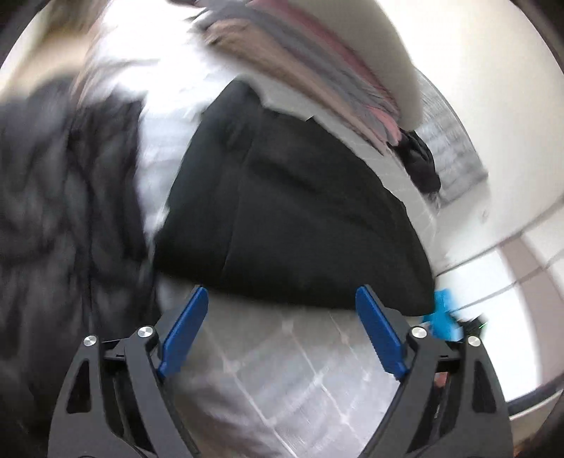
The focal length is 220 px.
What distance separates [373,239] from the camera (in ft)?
1.104

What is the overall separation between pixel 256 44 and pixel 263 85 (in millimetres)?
155

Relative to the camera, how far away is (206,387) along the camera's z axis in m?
0.145

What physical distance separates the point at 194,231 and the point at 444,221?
7.728 ft

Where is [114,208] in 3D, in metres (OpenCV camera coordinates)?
(-0.132, -0.017, 0.137)

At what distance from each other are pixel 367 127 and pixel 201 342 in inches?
36.77

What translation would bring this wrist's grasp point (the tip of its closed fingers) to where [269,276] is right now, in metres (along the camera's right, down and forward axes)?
(-0.009, 0.007, 0.063)

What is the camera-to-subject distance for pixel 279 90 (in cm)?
54.1

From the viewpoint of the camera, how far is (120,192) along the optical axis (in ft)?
0.478

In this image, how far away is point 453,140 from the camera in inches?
54.91

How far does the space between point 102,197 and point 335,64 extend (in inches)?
29.90

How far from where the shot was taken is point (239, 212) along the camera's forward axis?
7.91 inches

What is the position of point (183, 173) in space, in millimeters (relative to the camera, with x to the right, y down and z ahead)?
(-86, -51, 180)

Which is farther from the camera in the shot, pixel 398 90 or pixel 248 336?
pixel 398 90

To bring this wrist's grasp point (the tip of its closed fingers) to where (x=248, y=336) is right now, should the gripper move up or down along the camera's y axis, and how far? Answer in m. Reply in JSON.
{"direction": "down", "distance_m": 0.070}

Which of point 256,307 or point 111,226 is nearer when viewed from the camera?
point 111,226

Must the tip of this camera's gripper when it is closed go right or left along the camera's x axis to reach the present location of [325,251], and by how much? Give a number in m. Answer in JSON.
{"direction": "right", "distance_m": 0.054}

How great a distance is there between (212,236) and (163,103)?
0.737 feet

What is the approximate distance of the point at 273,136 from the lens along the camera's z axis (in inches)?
11.66

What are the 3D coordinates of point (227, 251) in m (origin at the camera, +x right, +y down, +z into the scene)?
(-0.042, 0.018, 0.177)

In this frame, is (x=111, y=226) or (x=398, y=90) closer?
(x=111, y=226)

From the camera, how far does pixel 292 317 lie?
23.6 cm

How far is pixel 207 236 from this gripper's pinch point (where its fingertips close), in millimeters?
76

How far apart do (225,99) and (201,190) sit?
18.7 cm

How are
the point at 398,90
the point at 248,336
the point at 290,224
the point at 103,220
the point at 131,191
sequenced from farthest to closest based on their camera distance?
the point at 398,90 > the point at 290,224 > the point at 248,336 > the point at 131,191 > the point at 103,220

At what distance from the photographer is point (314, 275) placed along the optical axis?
0.223 m

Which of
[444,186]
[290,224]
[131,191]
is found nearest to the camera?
[131,191]
